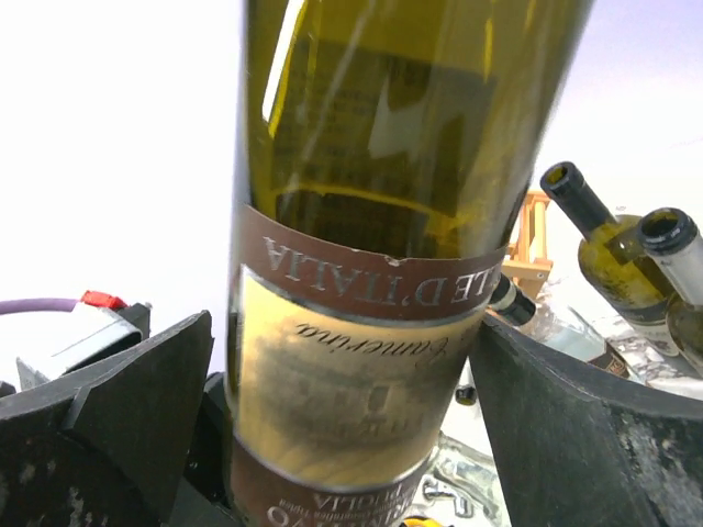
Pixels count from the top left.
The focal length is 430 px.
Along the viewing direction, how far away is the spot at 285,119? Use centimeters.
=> 8
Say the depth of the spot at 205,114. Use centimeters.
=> 78
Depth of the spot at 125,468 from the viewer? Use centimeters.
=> 9
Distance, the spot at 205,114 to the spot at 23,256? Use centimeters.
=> 37
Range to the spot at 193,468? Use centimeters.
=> 18
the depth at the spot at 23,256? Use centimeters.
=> 62
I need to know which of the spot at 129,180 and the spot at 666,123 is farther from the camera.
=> spot at 129,180
